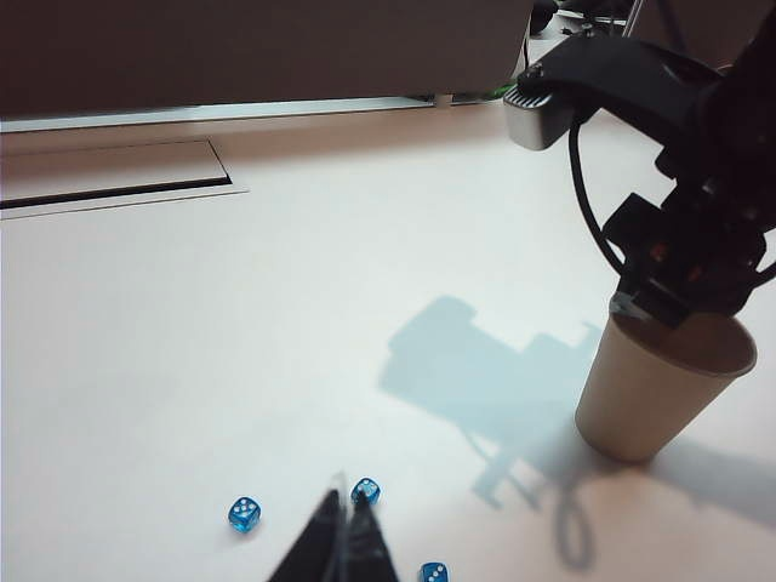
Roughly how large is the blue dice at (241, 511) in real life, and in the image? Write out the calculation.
Actual size ≈ 1.6 cm
Endpoints: (233, 503), (256, 526)
Size in the image = √((256 - 233)² + (526 - 503)²) = 33 px
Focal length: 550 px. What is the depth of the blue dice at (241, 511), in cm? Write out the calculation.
Distance = focal length × actual size / size in the image = 550 × 1.6 / 33 = 26.7 cm
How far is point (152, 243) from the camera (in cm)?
43.5
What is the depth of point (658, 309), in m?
0.267
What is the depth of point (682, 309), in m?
0.255
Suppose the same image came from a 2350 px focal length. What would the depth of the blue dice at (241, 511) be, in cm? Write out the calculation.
Distance = focal length × actual size / size in the image = 2350 × 1.6 / 33 = 113.9 cm
